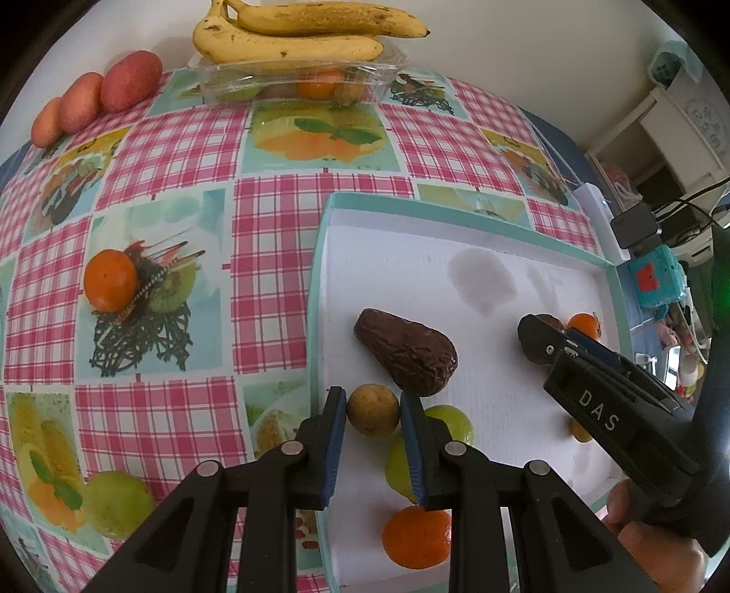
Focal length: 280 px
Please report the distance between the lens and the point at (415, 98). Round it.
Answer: 24 centimetres
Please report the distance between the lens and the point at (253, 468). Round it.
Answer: 7 centimetres
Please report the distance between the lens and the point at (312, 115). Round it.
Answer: 19 centimetres
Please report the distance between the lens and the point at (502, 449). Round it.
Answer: 15 centimetres
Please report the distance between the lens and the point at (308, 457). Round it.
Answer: 7 centimetres
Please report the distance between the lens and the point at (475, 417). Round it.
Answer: 15 centimetres
